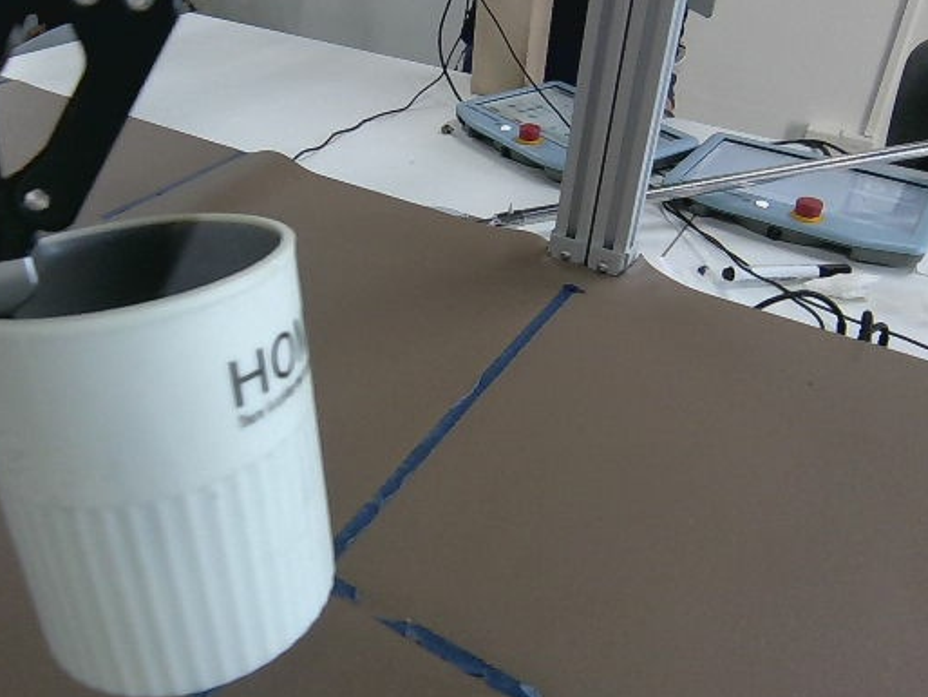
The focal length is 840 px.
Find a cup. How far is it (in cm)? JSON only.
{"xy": [142, 395], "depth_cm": 18.0}
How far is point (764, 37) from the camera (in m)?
2.313
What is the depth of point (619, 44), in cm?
59.4
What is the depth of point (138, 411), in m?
0.181
